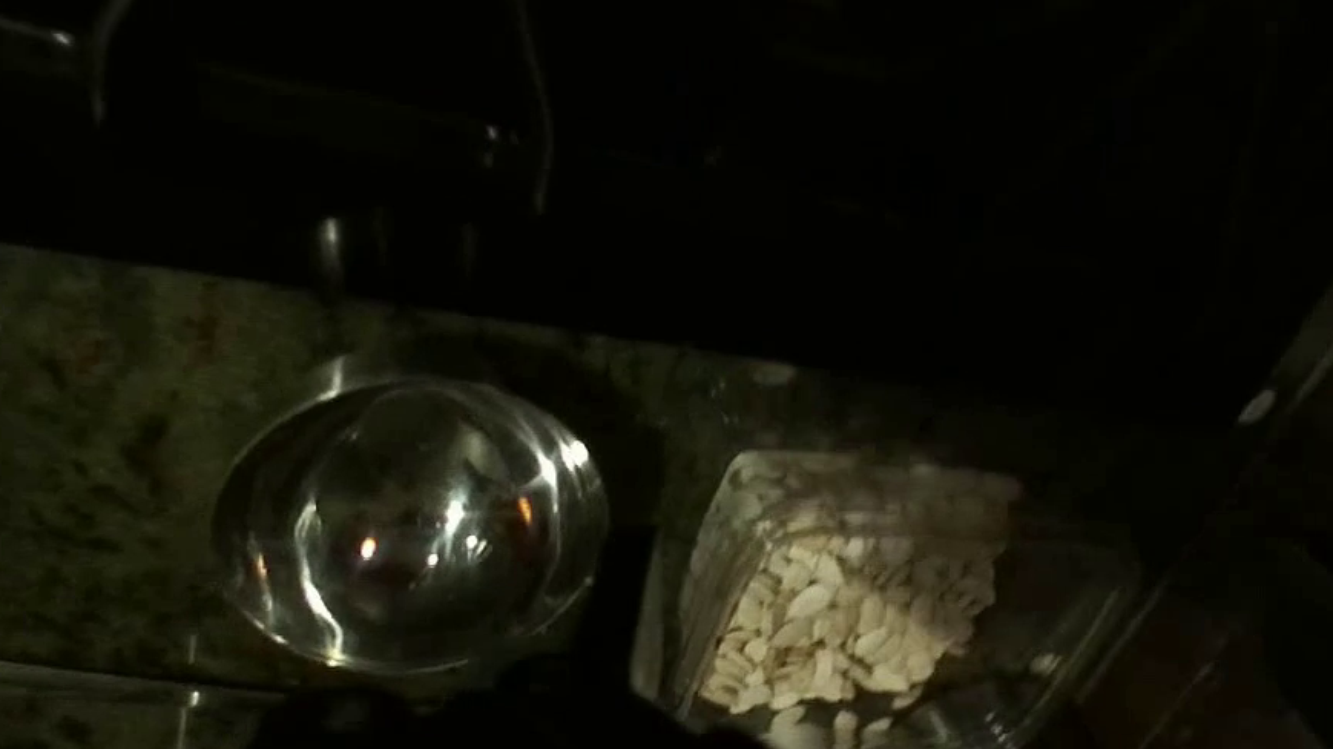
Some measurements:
need width of the shiny metal bowl
Report lengths in centimetres.
12.8 cm

Say how far the bench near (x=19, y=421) is from the shiny metal bowl near (x=414, y=530). Report lengths in centimetres.
12.6 cm

Now determine: the bench or the shiny metal bowl, which is farther from the camera?
the shiny metal bowl

